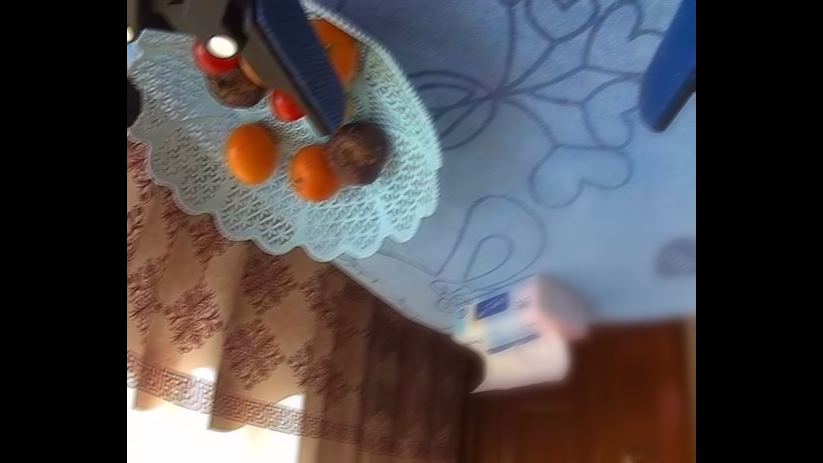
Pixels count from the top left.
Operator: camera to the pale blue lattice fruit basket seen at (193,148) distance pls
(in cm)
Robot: approximately 27.0 cm
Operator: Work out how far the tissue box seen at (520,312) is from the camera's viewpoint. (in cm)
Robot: approximately 38.5 cm
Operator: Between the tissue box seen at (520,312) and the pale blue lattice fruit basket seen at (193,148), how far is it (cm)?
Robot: approximately 33.0 cm
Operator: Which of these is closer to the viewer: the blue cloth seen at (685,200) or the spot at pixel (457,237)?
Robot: the blue cloth seen at (685,200)
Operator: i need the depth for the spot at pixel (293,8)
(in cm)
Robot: approximately 8.1 cm
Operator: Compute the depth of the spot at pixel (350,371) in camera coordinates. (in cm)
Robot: approximately 105.2 cm
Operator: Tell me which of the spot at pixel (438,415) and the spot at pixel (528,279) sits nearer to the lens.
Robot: the spot at pixel (528,279)
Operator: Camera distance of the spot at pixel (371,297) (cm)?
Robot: approximately 115.9 cm
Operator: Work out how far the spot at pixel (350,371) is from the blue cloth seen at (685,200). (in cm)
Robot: approximately 97.1 cm
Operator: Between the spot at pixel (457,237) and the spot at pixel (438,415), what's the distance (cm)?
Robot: approximately 86.0 cm
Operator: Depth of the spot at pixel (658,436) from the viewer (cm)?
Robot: approximately 100.4 cm
